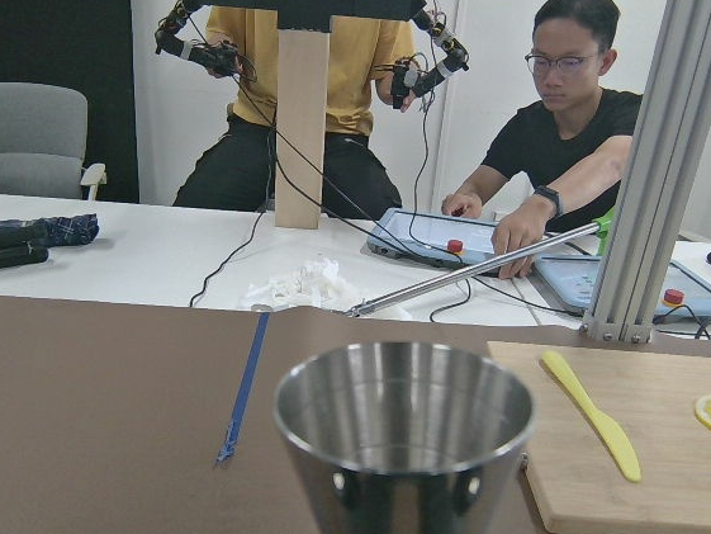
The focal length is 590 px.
Camera-to-surface at (146, 334) range, in cm? Tell me briefly.
=> The surface at (146, 334) sits about 60.7 centimetres away.
Please estimate how far the surface at (129, 42) lies from the surface at (657, 530). (in cm) Tell me briefly.
=> 230.9 centimetres or so.
Taking depth into account, what's the distance between the surface at (71, 204) and the surface at (67, 46), in cm? Tell me briefly.
=> Straight line: 118.1 centimetres.
